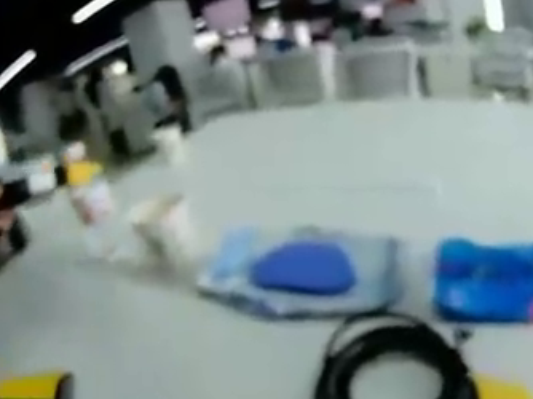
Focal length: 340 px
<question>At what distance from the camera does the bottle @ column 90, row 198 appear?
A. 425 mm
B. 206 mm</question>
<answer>A.</answer>
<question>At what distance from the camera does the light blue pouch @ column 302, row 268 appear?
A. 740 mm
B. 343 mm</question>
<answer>B.</answer>
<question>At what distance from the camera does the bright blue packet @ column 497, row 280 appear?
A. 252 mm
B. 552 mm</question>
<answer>A.</answer>
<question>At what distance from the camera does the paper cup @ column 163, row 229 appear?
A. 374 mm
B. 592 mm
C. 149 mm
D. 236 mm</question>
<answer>A.</answer>
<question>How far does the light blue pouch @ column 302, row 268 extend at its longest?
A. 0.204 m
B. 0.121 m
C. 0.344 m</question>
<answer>A.</answer>
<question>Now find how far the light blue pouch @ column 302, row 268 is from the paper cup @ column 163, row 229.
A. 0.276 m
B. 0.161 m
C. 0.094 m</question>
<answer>B.</answer>
